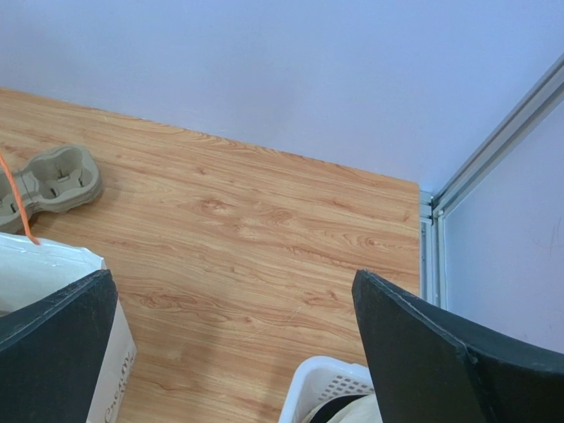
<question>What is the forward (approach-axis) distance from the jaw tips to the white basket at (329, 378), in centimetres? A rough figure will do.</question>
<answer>~10 centimetres</answer>
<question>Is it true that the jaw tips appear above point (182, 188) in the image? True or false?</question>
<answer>false</answer>
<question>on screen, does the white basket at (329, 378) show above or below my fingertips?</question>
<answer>below</answer>
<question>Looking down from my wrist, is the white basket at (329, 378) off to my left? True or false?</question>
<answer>false</answer>
